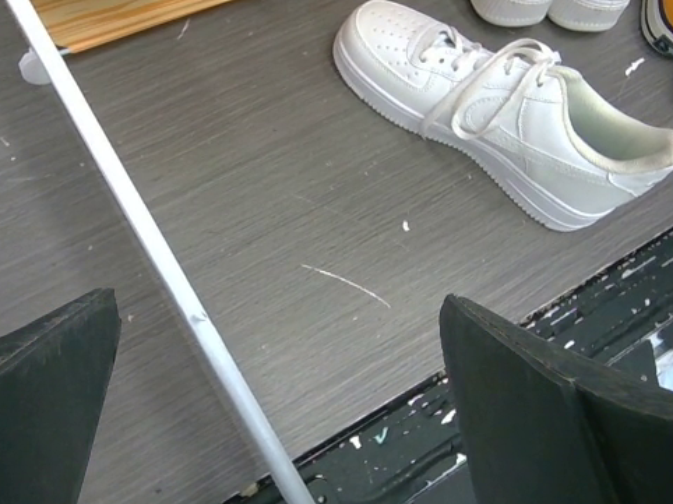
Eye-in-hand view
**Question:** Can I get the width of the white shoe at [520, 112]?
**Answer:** about 10.9cm

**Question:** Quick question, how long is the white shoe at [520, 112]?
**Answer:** about 26.6cm

